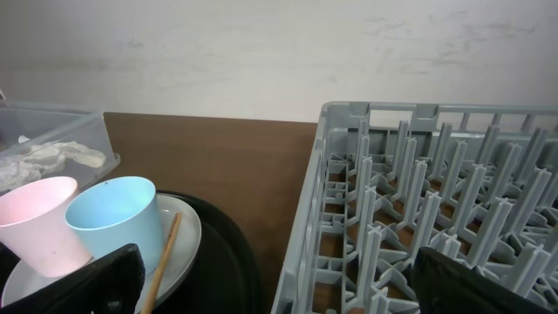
Q: If a tool sits on the left side of the small pink cup located at (37,235) in the camera's view and pushes it sideways, will the small pink cup located at (37,235) move away from the gripper?
A: No
Q: If someone crossed the light-blue cup located at (119,228) over to the gripper's opposite side, would it move left or right as seen by the camera?
A: Right
Q: Seen through the front of a slide of this image, which side holds the light-blue cup located at (119,228), left or right?
A: Left
